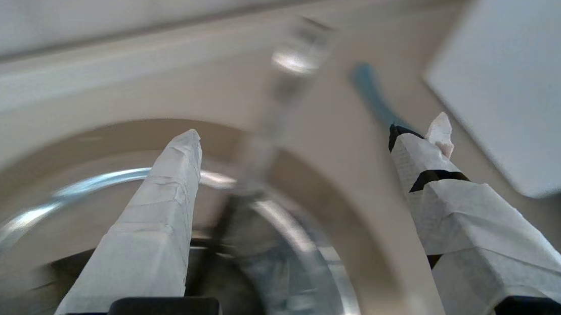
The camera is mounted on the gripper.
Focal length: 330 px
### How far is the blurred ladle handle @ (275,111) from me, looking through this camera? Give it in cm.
Depth: 26.3 cm.

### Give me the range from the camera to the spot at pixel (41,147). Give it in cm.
About 21.3 cm from the camera.

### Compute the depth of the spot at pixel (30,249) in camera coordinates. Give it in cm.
I'd say 18.8 cm.

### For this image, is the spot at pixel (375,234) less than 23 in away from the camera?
Yep.

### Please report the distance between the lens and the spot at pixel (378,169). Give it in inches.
I'd say 10.3 in.

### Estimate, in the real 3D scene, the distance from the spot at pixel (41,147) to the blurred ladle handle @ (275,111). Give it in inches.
Somewhere around 6.6 in.

